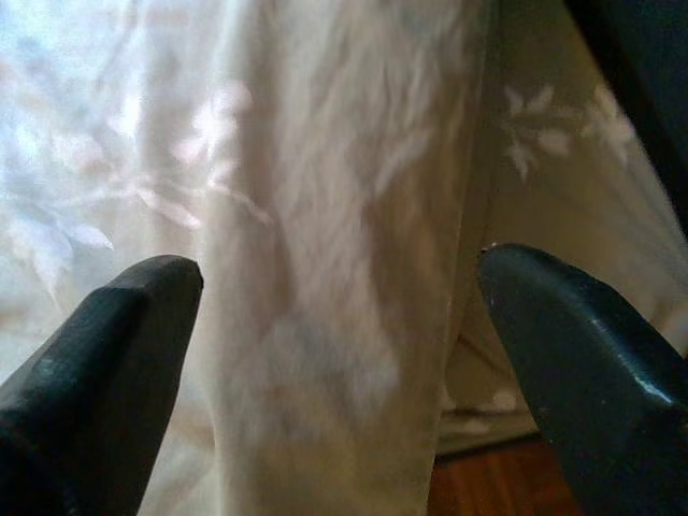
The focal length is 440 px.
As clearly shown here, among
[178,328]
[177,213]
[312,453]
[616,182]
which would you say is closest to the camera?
[178,328]

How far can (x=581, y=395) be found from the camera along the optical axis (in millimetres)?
69

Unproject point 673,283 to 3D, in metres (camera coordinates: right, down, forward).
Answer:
(0.211, 0.019, 0.277)

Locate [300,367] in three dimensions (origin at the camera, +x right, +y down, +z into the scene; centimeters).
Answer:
(-1.4, 3.6, 13.7)

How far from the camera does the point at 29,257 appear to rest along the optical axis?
0.171 m

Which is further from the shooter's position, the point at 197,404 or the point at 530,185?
the point at 530,185

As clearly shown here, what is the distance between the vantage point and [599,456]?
0.217ft

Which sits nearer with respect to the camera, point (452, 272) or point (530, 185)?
point (452, 272)

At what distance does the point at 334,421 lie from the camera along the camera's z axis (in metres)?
0.136

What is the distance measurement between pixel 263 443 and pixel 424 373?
0.063 m

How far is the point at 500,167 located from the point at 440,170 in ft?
0.457

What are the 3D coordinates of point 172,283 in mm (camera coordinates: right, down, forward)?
(-34, 6, 86)

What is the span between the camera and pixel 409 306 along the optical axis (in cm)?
15.8

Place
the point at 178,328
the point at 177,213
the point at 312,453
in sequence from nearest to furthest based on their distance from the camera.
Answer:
the point at 178,328
the point at 312,453
the point at 177,213

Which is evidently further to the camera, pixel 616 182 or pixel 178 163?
pixel 616 182

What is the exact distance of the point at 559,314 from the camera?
73 mm

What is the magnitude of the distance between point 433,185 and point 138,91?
0.132 m

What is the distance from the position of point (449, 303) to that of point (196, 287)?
11.3cm

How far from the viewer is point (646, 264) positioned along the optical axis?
0.280 metres

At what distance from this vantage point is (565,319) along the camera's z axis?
7.1 cm

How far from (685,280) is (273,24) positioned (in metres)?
0.288

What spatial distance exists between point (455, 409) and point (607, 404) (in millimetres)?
208

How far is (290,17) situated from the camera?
18.3cm
